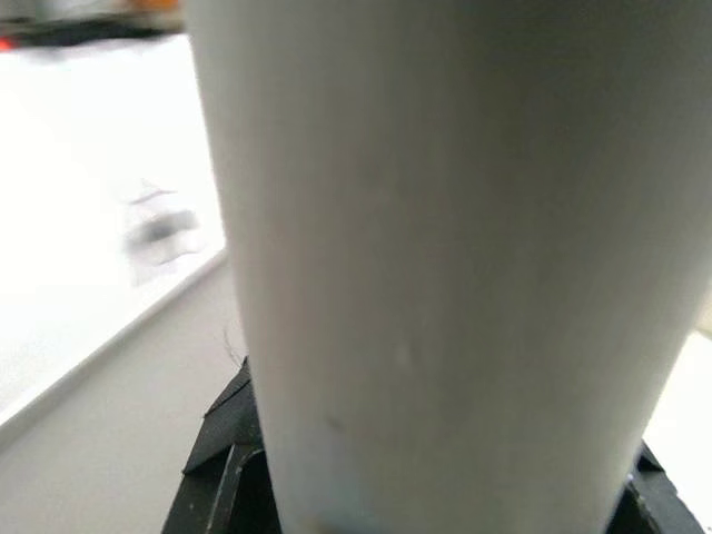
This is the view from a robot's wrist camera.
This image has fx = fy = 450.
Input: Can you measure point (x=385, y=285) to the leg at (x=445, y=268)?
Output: 0.6 cm.
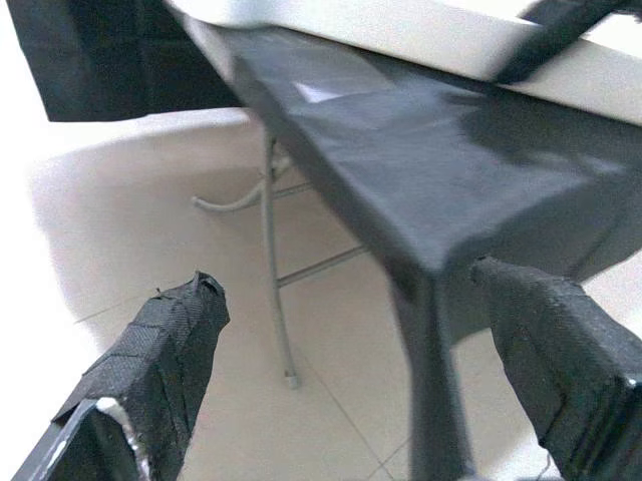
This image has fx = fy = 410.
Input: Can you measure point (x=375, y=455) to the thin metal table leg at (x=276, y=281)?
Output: 38.3 cm.
